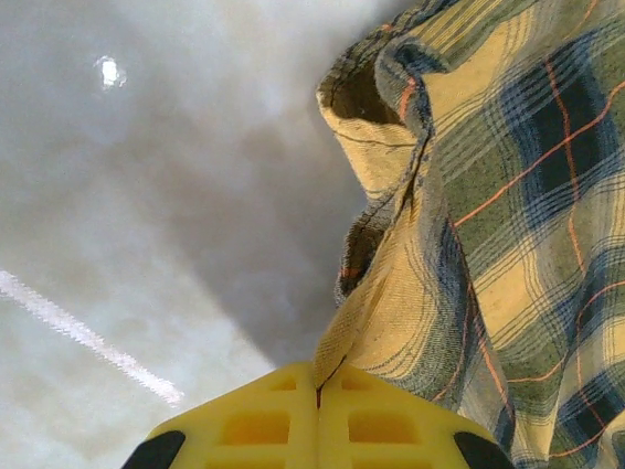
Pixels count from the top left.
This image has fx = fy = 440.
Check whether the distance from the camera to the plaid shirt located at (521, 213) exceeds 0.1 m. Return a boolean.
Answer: true
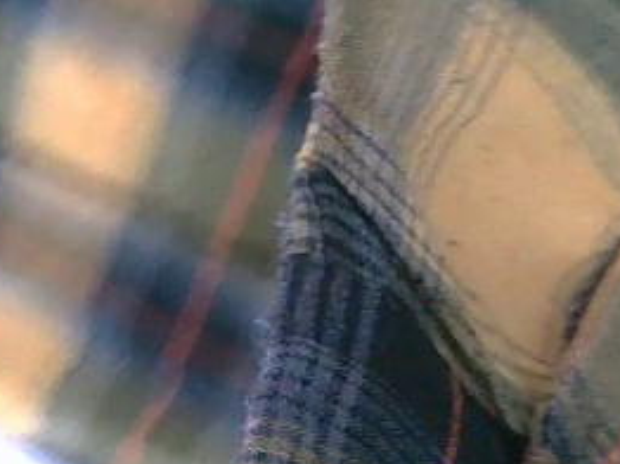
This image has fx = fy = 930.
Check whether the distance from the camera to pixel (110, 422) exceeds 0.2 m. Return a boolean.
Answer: true
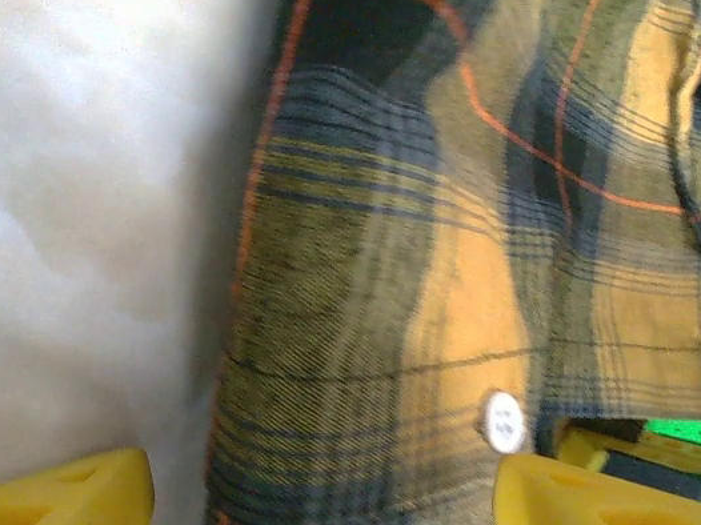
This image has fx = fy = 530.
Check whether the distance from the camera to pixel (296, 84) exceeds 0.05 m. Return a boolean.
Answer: true
